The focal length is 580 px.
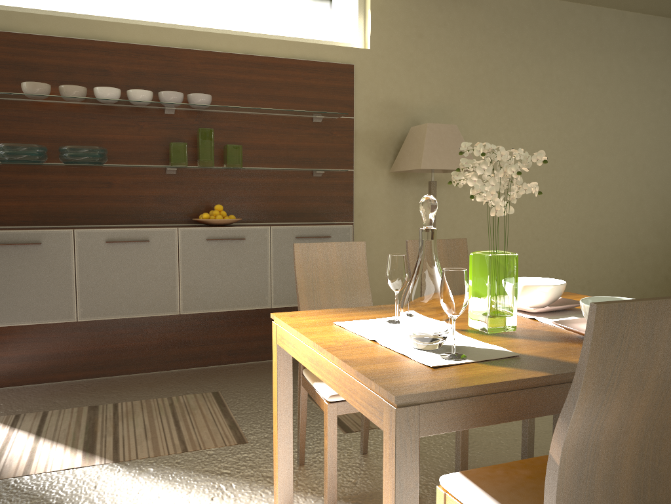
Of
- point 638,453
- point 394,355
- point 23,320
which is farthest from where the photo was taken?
point 23,320

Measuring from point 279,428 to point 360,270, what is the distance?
87 centimetres

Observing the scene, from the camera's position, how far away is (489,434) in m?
3.02

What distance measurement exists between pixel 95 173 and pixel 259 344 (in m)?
1.67

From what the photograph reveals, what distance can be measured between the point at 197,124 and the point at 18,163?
117 cm

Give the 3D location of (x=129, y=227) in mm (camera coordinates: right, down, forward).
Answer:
(-1339, -160, 3774)

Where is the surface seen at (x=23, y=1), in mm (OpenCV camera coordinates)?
(-2023, -1623, 3773)

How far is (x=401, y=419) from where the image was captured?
1.25 meters

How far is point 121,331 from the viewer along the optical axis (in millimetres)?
4007

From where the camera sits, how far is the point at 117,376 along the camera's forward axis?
13.2 ft

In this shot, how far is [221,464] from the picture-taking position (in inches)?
105

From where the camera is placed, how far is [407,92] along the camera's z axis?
15.5ft

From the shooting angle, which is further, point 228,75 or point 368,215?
point 368,215

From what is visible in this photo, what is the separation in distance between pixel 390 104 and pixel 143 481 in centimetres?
331

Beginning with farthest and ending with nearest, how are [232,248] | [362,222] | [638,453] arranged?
1. [362,222]
2. [232,248]
3. [638,453]

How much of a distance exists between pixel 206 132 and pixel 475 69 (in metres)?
2.42

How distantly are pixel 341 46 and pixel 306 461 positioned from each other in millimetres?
3107

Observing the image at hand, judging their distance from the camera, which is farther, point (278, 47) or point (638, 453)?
point (278, 47)

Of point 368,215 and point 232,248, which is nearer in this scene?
point 232,248

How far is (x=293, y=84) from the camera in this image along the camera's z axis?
14.2ft

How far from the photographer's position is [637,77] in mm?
5600

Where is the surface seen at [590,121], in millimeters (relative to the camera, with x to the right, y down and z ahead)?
(2387, -1216, 5435)

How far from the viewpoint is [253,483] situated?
249cm
